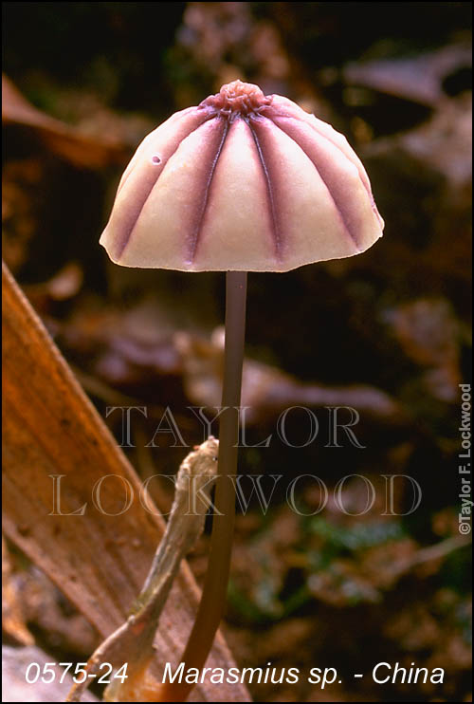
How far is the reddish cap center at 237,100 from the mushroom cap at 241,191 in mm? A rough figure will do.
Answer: approx. 9 millimetres
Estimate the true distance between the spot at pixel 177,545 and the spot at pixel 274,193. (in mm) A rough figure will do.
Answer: approx. 37 millimetres
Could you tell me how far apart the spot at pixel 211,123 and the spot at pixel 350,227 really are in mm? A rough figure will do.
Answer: approx. 13 millimetres
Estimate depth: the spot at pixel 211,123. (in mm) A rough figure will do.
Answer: approx. 86 millimetres
